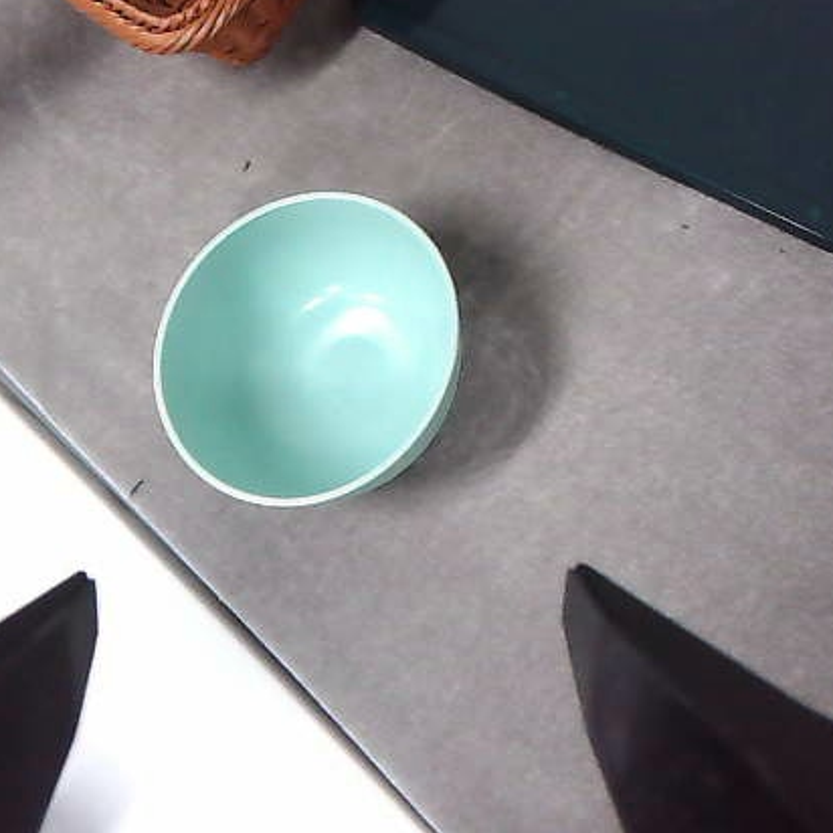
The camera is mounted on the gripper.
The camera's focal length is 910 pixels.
Does the direction the gripper faces take it within 4 centimetres of the teal bowl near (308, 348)?
(a) No (b) Yes
a
